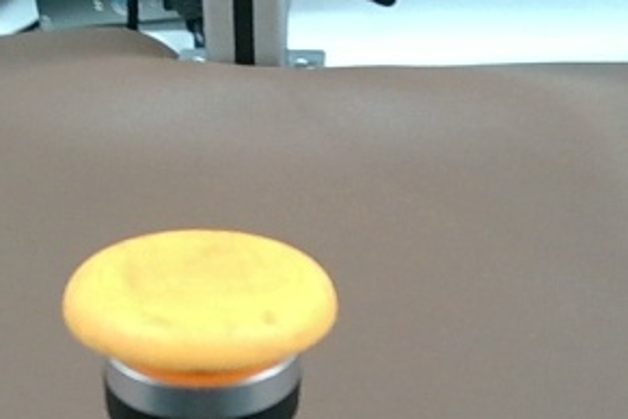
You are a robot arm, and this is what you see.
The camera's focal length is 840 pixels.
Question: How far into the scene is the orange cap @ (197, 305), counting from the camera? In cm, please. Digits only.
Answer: 12

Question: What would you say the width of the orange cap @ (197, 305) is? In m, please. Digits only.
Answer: 0.04

